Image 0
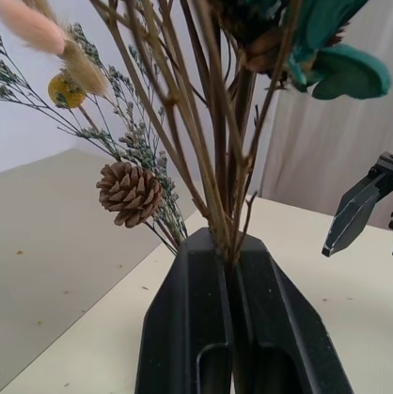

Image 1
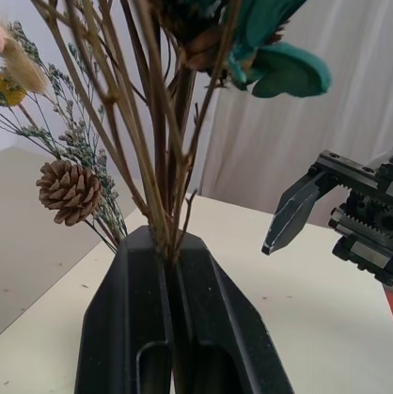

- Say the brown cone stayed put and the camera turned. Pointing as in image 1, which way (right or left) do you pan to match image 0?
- left
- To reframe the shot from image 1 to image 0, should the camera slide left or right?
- left
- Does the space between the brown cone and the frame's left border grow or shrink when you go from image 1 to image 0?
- grow
